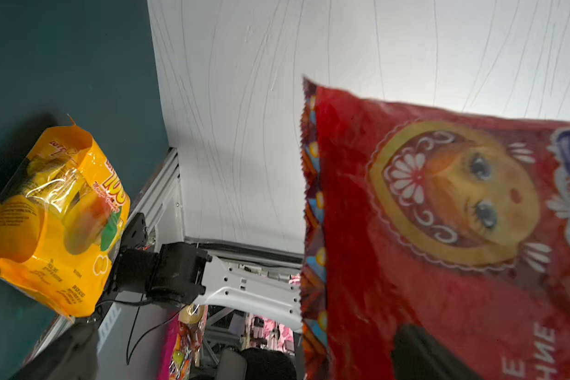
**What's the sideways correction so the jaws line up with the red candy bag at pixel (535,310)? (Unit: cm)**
10.8cm right

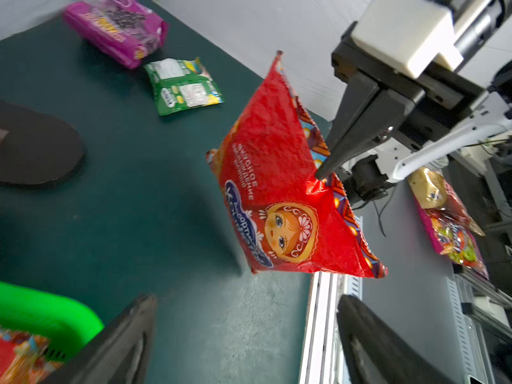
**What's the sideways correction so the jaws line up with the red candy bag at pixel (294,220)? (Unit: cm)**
5.1cm right

